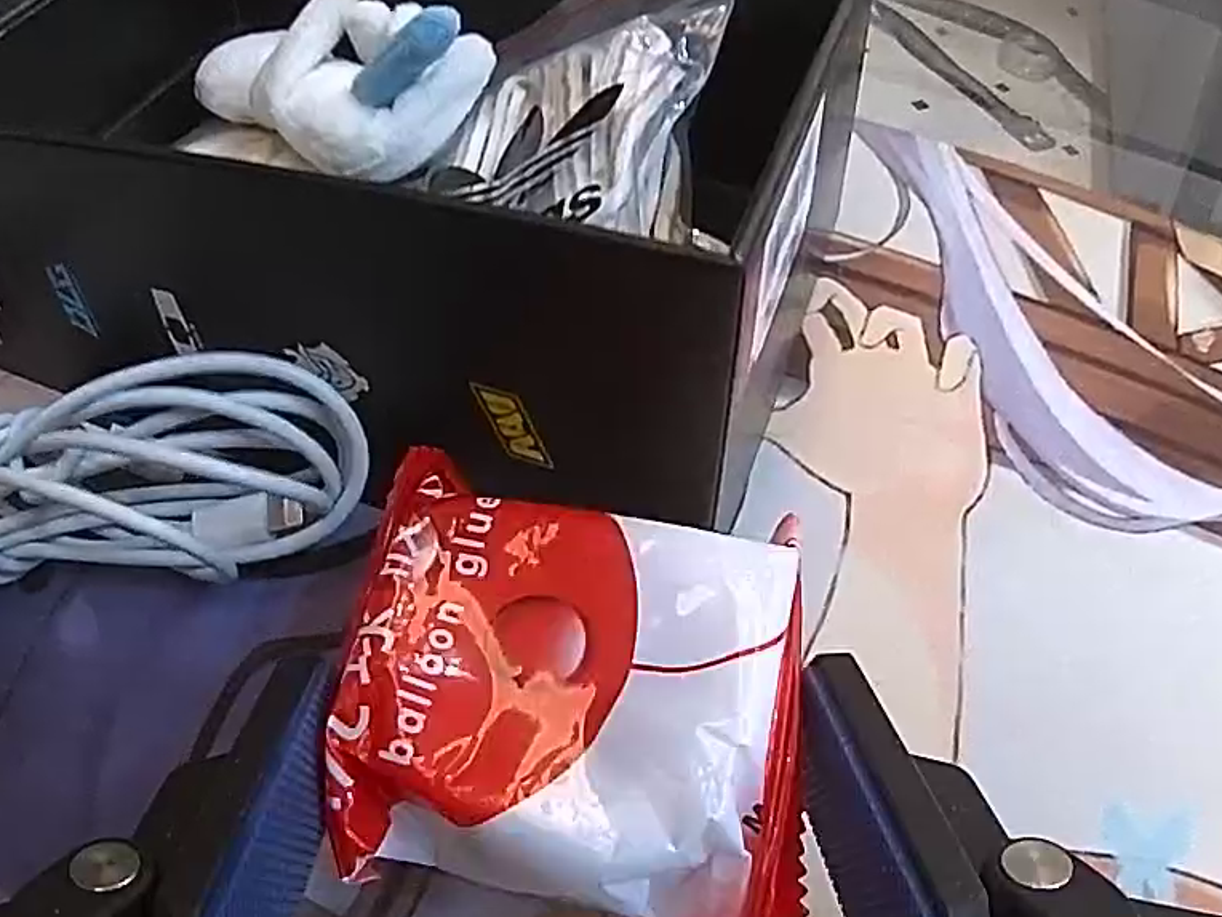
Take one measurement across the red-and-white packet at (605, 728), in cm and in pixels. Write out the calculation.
Real span ≈ 5.4 cm
Edge pixels: (344, 655), (801, 784)
Apparent span = √((801 - 344)² + (784 - 655)²) = 475 px
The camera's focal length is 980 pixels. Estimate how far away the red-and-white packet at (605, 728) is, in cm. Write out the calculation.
Distance from the camera = focal length · real span / apparent span = 980 · 5.4 / 475 = 11.1 cm
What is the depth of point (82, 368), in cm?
18.7
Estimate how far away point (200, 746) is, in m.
0.147
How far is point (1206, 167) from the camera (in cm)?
37.6
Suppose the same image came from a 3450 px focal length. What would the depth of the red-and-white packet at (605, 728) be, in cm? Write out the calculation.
Distance from the camera = focal length · real span / apparent span = 3450 · 5.4 / 475 = 39.2 cm
